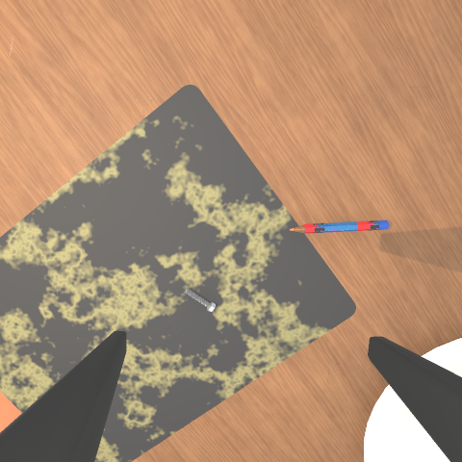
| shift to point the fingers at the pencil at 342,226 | right 134 mm, up 1 mm |
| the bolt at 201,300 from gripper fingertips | 271 mm |
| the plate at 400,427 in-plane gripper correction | right 222 mm, down 233 mm |
